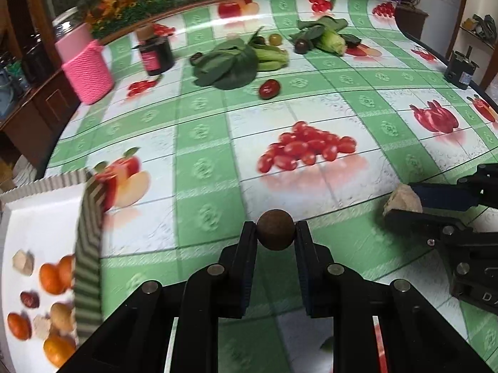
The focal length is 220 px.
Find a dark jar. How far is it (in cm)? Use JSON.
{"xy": [155, 55], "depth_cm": 28.3}
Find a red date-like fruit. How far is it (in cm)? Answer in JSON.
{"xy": [269, 89], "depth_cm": 23.3}
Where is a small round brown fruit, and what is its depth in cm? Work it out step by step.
Pixel: (277, 230)
Endpoints: (255, 230), (296, 230)
Apparent size = 296 - 255 = 41 px
Physical size ≈ 2.1 cm
Distance = focal length * physical size / apparent size = 220 * 2.1 / 41 = 11.3 cm
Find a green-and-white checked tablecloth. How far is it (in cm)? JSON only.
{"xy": [357, 108], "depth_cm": 23.2}
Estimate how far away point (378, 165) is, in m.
0.185
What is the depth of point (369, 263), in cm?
13.5
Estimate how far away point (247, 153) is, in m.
0.197
